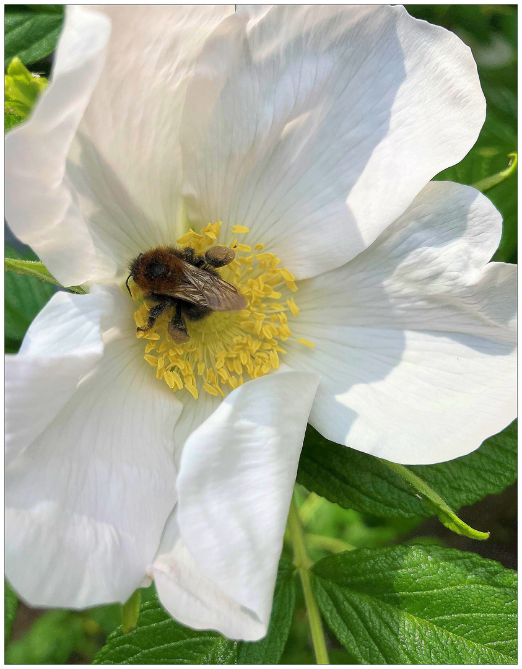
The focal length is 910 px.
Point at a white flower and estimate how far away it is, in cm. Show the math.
Position in the image: (334, 240)
Edges: (114, 600), (356, 10)
Size in the image = sqrt((356 - 114)**2 + (600 - 10)**2) = 638 px
Actual size ~ 7.4 cm
Distance from the camera = focal length * actual size / size in the image = 910 * 7.4 / 638 = 10.6 cm
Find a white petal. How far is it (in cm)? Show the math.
Position in the image: (93, 482)
Edges: (56, 605), (128, 300)
Size in the image = sqrt((128 - 56)**2 + (605 - 300)**2) = 313 px
Actual size ~ 3.4 cm
Distance from the camera = focal length * actual size / size in the image = 910 * 3.4 / 313 = 9.9 cm
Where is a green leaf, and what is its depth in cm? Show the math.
Position in the image: (389, 485)
Edges: (297, 479), (516, 474)
Size in the image = sqrt((516 - 297)**2 + (479 - 474)**2) = 219 px
Actual size ~ 2.9 cm
Distance from the camera = focal length * actual size / size in the image = 910 * 2.9 / 219 = 12.1 cm
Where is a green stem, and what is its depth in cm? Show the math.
Position in the image: (306, 585)
Edges: (292, 499), (322, 663)
Size in the image = sqrt((322 - 292)**2 + (663 - 499)**2) = 167 px
Actual size ~ 2.2 cm
Distance from the camera = focal length * actual size / size in the image = 910 * 2.2 / 167 = 12.0 cm
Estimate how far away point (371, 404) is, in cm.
11.0
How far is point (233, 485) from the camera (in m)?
0.098
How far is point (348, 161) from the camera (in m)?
0.109
